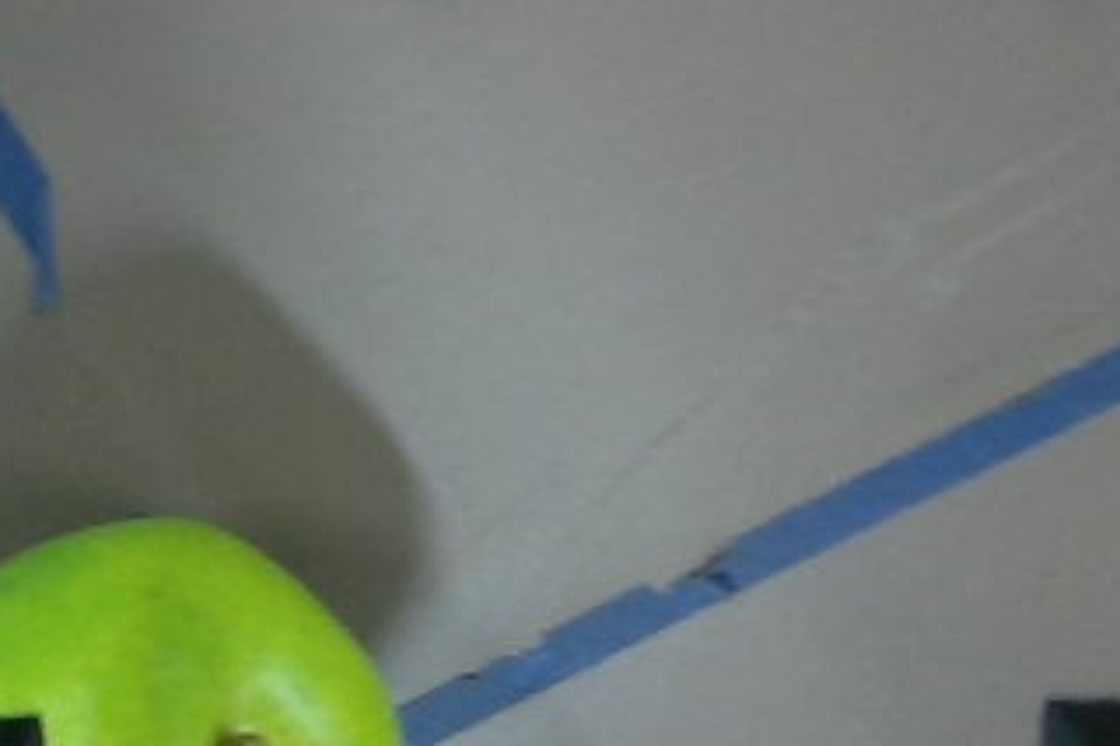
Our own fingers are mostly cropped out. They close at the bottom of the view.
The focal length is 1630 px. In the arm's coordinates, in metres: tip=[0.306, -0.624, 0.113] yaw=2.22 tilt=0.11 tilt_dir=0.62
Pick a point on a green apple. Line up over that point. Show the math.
Green apple: at (215, 719)
Where the gripper would land: (487, 365)
Offset right in the picture ≈ -0.040 m
Offset up in the picture ≈ -0.033 m
Picture right, in the arm's axes = (cos(yaw), sin(yaw)) = (cos(2.22), sin(2.22)) = (-0.605, 0.797)
Picture up, in the arm's axes = (-sin(yaw), cos(yaw)) = (-0.797, -0.605)
Move = offset right × picture right + offset up × picture up = -0.040 × (-0.605, 0.797) + (-0.033) × (-0.797, -0.605) = (0.051, -0.012) m
Goal = tip + move = (0.306, -0.624) + (0.051, -0.012) = (0.357, -0.636) m
Length of the move = √(0.051² + (-0.012)²) = 0.052 m
Lined up before moving (within 0.02 m)? 0.052 ≥ 0.02, so no
